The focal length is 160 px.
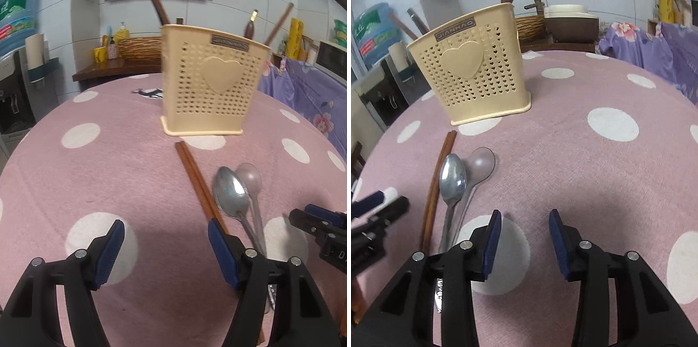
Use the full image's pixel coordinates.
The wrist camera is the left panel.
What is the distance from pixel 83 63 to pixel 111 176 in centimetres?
90.3

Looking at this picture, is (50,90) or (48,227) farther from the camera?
(50,90)

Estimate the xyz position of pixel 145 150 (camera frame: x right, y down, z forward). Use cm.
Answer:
(-3.6, -3.0, 21.0)

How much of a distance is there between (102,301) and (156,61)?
2.785 feet

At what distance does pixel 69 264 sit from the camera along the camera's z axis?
0.185 feet

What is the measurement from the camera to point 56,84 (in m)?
0.647

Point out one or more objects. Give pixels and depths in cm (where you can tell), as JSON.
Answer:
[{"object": "metal spoon", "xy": [231, 194], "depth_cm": 15.1}, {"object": "purple flowered cloth", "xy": [326, 106]}, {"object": "cream perforated utensil holder", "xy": [211, 85], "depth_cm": 18.1}, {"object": "round table", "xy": [85, 173], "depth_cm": 17.7}, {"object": "water dispenser", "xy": [11, 88]}, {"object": "microwave", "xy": [339, 64]}]

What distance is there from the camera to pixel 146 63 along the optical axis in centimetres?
64.8

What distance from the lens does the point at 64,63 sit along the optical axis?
571mm

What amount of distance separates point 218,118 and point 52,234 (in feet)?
0.838

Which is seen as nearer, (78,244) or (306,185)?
(78,244)

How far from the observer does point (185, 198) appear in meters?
0.164

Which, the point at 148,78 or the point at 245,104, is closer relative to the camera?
the point at 245,104

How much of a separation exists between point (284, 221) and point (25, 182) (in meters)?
0.334

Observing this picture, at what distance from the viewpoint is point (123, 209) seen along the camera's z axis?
0.150m

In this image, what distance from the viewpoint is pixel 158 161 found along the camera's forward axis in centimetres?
19.6

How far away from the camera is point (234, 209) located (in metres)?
0.149

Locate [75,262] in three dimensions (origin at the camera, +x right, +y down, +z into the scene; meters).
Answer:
(-0.046, 0.042, 0.059)
